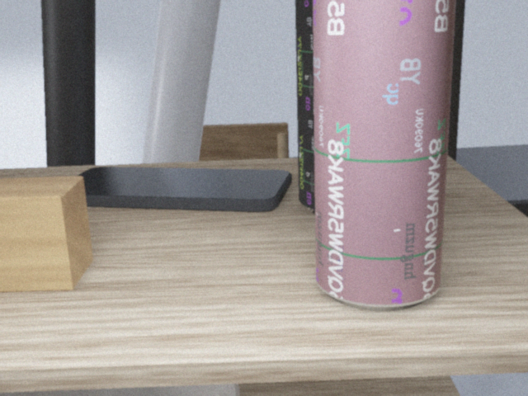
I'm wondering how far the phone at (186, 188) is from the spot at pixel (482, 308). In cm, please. ~21.1 centimeters
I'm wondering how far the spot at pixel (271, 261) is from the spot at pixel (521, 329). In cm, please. ~11.8 centimeters
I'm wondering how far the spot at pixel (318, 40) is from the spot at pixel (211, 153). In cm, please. ~166.2 centimeters
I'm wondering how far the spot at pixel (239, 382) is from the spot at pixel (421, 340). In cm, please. ~6.8 centimeters
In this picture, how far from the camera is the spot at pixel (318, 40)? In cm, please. ~23.5 centimeters
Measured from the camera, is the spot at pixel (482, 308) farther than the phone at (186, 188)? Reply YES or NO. NO
